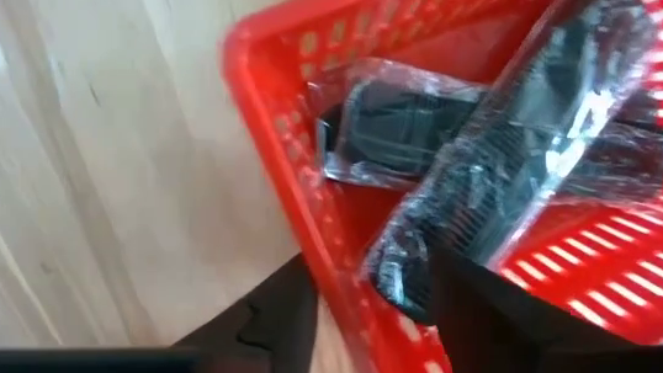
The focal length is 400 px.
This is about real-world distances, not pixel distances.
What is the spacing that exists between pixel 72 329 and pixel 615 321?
177mm

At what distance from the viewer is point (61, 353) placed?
3.5 centimetres

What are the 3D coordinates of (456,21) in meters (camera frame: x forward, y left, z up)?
(0.123, -0.039, 0.051)

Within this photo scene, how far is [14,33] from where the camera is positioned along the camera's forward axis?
0.120m

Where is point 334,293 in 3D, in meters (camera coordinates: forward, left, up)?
(0.092, -0.001, -0.025)

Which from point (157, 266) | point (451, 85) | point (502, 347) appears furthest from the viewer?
point (157, 266)

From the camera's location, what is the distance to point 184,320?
0.460 feet

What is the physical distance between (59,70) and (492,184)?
0.430ft

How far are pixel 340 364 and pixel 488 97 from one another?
0.357 feet

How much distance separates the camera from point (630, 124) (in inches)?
4.84

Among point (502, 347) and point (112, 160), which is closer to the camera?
point (502, 347)

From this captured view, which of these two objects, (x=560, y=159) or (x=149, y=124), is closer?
(x=560, y=159)

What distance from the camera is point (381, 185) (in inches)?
4.92

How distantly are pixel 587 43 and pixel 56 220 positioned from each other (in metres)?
0.165

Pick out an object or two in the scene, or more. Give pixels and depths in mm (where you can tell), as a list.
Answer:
- clear-wrapped black comb (519,143)
- red basket (297,204): 91 mm

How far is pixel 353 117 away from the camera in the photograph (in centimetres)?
12.1

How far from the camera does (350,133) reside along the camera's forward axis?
12.2 centimetres

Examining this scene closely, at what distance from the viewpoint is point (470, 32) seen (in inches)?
5.01
